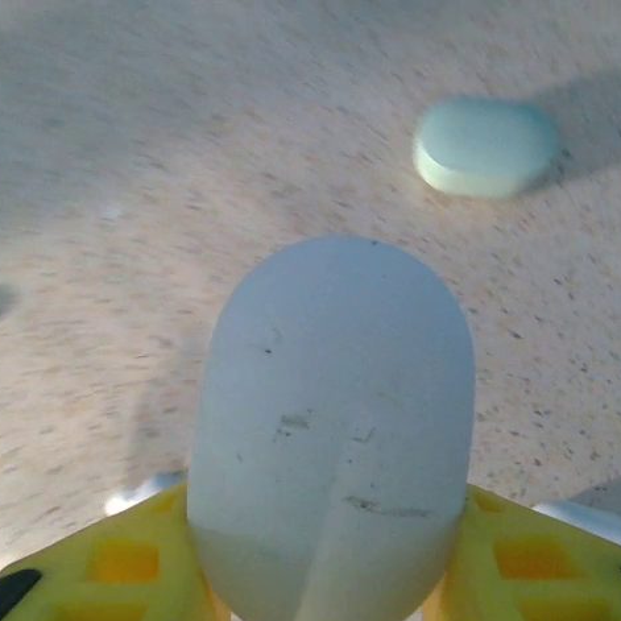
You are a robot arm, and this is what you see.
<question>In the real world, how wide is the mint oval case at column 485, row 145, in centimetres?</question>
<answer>4.3 centimetres</answer>
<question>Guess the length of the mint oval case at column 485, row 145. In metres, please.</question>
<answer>0.062 metres</answer>
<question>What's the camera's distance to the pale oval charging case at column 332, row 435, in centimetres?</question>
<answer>7.1 centimetres</answer>
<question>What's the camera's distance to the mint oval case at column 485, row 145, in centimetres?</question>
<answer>22.1 centimetres</answer>
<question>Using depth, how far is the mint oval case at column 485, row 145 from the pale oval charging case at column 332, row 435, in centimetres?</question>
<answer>18.9 centimetres</answer>
